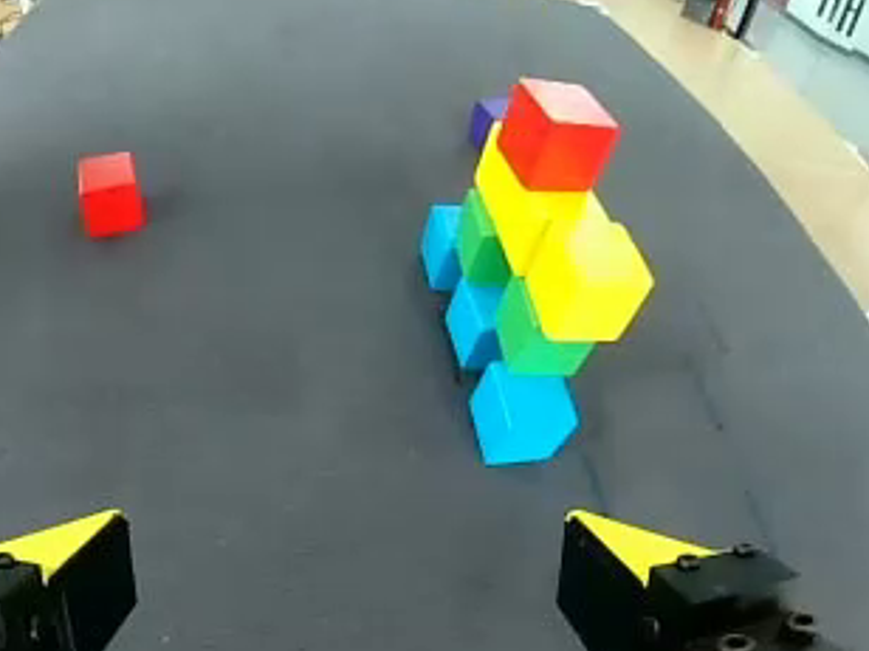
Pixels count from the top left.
For my lab report, what is the width of the blue cube seen at (x=523, y=415)?
0.040m
